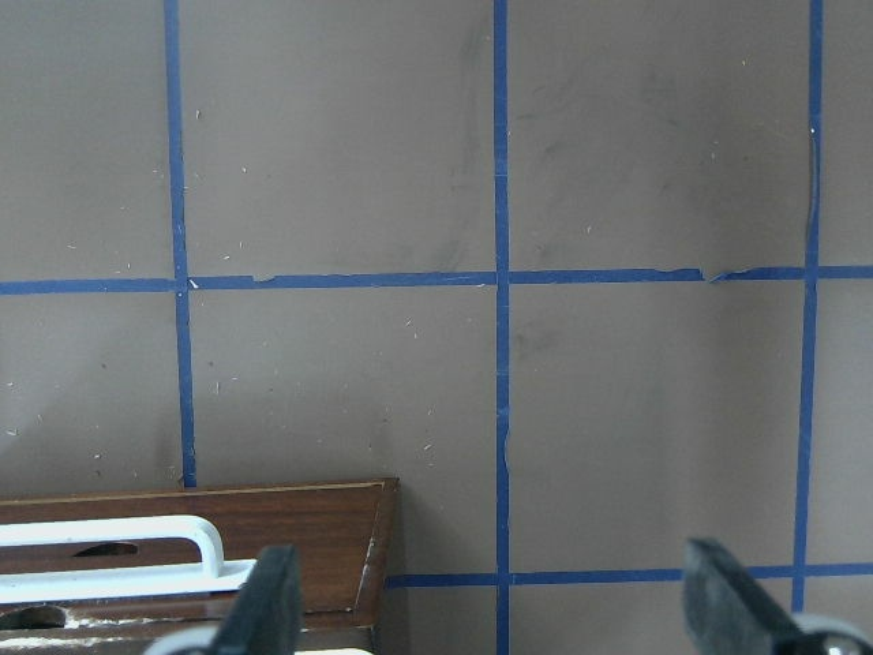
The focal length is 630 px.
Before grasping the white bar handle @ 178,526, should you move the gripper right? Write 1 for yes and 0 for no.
0
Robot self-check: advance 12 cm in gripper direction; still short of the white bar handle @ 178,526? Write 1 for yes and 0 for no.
1
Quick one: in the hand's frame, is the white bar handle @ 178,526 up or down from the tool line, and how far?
7.2 cm down
